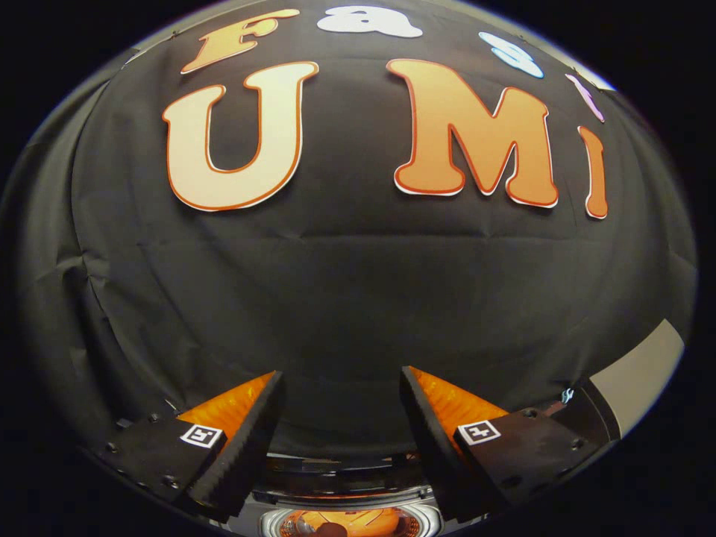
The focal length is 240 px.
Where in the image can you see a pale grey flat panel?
(640,365)

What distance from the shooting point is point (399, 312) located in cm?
44.2

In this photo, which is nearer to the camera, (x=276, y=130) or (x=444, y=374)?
(x=276, y=130)

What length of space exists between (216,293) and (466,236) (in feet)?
1.62

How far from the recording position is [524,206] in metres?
0.38

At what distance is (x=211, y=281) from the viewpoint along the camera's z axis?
1.347ft

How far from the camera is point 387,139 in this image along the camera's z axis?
1.085 feet

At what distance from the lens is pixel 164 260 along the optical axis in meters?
0.39

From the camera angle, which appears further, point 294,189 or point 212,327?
point 212,327

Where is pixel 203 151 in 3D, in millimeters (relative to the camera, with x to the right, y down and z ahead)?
(-276, -246, 315)

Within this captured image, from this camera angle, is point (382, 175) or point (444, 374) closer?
point (382, 175)

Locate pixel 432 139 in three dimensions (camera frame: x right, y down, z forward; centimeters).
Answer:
(12.7, -24.4, 32.9)

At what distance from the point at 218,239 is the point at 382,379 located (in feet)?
1.61

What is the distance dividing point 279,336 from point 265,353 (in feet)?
0.24

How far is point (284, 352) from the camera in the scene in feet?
1.55

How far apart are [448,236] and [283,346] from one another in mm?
410

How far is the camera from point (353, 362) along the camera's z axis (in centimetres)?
48.5

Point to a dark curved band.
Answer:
(338, 467)

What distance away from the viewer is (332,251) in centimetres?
39.6
